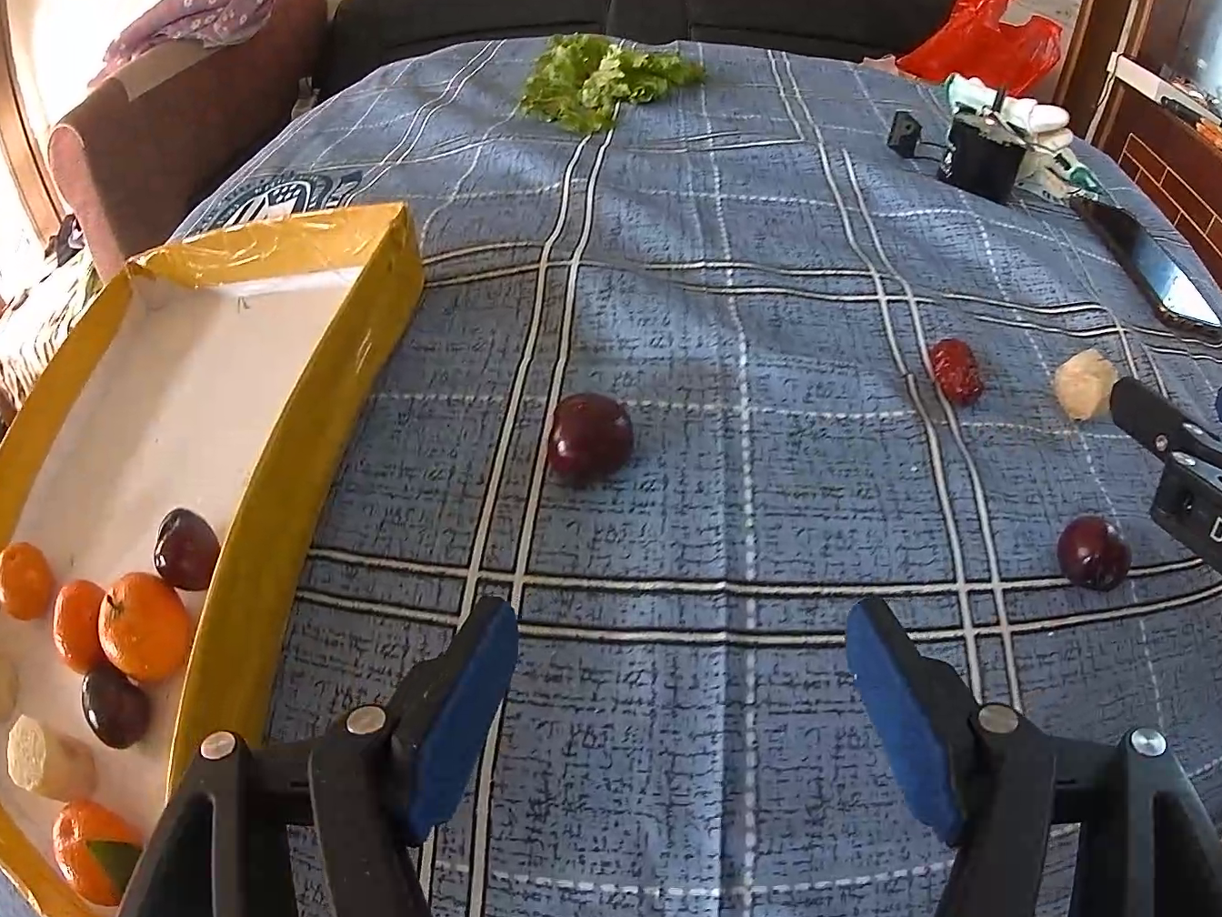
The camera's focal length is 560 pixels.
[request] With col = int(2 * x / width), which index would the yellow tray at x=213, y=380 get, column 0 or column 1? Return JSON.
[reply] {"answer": "column 0"}
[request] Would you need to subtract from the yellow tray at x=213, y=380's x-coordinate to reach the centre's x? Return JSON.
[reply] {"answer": "no"}
